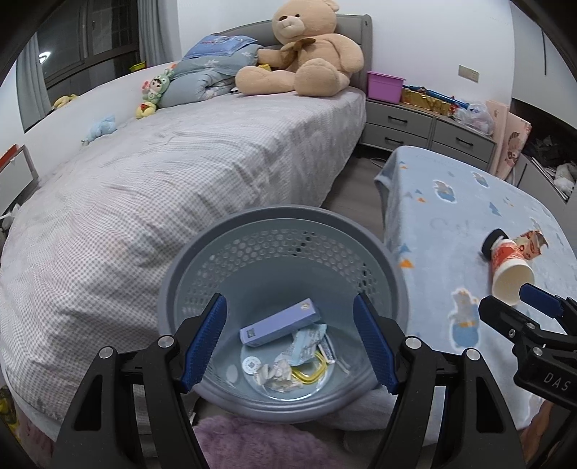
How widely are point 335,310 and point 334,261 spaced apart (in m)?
0.115

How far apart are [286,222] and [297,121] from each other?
0.377 meters

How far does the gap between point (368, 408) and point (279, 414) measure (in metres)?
0.109

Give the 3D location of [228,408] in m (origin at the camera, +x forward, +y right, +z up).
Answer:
(0.129, -0.046, -0.121)

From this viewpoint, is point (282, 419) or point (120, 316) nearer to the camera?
point (282, 419)

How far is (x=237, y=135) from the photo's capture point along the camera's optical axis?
1.362 ft

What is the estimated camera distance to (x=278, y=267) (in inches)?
14.35

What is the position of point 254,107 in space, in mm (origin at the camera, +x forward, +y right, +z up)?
(642, -119, 472)

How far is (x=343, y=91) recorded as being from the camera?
1005mm

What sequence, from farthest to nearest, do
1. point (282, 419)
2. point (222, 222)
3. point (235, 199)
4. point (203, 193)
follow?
point (235, 199), point (203, 193), point (222, 222), point (282, 419)

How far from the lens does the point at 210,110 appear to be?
26.94 inches

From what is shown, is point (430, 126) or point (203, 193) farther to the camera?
point (430, 126)

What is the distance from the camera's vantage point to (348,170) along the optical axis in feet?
4.238

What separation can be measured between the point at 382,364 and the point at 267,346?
0.375m

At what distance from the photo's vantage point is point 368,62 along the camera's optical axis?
114.3 centimetres

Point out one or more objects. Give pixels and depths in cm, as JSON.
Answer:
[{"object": "basket", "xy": [180, 278], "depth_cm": 23.7}]

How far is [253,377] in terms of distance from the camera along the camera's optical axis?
14.23 inches

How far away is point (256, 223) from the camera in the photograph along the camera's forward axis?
0.311m
